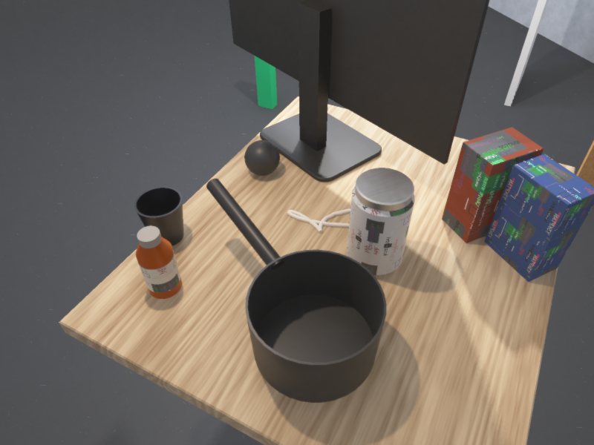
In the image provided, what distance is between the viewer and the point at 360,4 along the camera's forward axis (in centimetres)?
71.1

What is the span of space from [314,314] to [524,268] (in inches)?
12.76

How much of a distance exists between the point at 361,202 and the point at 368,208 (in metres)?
0.014

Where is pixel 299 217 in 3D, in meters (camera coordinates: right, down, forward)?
(0.004, -0.008, 0.803)

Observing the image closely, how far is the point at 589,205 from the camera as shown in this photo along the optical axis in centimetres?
62.6

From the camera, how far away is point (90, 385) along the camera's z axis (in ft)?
4.447

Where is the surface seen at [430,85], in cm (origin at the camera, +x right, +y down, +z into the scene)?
(19.2, -19.7, 67.6)

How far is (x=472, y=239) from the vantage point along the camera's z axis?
0.763 metres

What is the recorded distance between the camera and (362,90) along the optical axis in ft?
2.599

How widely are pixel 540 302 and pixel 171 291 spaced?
0.535 metres

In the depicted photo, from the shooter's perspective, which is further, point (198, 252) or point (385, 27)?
point (198, 252)

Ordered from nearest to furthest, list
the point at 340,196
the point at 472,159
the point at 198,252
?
the point at 472,159
the point at 198,252
the point at 340,196

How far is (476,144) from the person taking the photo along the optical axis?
68.9 centimetres

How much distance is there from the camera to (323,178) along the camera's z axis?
34.44 inches

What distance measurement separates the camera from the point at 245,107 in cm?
247.0

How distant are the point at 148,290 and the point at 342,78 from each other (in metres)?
0.480

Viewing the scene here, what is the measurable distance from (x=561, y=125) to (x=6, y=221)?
2.544 metres

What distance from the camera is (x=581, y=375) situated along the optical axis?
4.458ft

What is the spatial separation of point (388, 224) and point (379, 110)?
0.788ft

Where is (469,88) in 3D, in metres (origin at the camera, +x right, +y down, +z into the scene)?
(0.954, -0.741, 2.591)

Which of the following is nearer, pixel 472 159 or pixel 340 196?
pixel 472 159

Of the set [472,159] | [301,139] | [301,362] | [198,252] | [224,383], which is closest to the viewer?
[301,362]

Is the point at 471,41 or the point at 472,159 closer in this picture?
the point at 471,41
